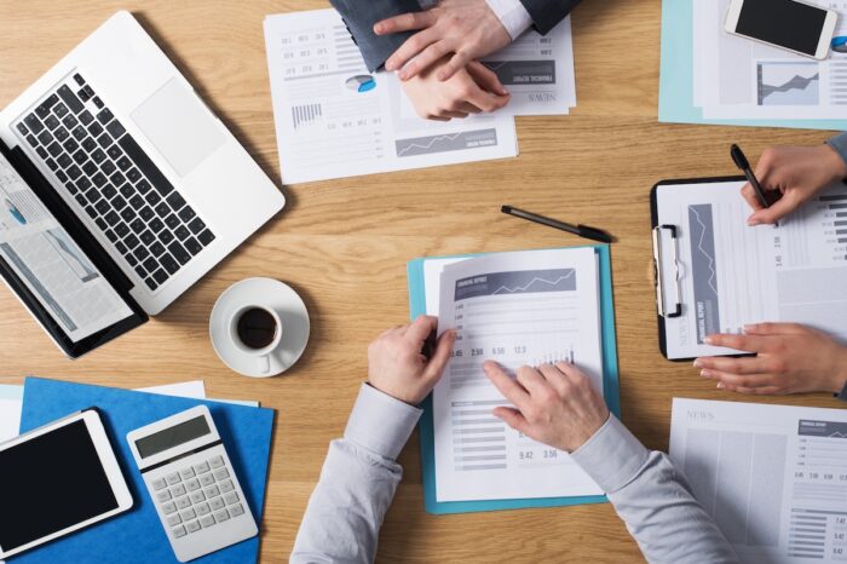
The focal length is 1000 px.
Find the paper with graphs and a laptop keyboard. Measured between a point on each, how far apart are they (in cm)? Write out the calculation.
Paper with graphs: pixel (357, 109), depth ≈ 122.9 cm
Laptop keyboard: pixel (114, 182), depth ≈ 122.2 cm
Difference across the image ≈ 31.0 cm
Depth difference = 122.9 − 122.2 = 0.7 cm
Distance = √(difference across the image² + depth difference²) = √(31.0² + 0.7²) = 31.0 cm
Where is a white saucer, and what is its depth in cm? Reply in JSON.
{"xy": [271, 301], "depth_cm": 122.0}
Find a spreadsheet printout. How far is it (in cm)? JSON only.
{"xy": [510, 338], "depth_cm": 121.3}
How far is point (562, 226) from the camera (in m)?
1.213
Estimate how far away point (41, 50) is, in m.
1.245
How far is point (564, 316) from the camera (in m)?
1.213
